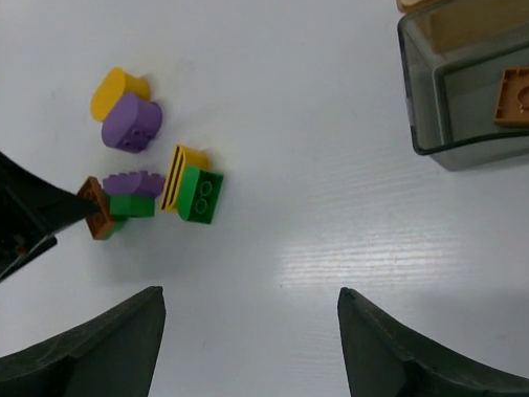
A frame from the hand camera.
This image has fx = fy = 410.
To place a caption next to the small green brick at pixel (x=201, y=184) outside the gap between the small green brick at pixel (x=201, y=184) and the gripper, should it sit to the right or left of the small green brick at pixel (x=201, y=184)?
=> left
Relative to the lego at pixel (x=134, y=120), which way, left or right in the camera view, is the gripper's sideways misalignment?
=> right
